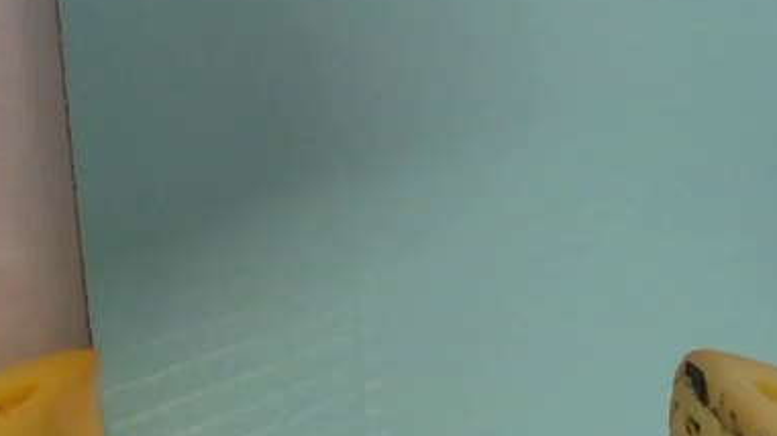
the sheet @ x=521, y=121 left or right of hand: right
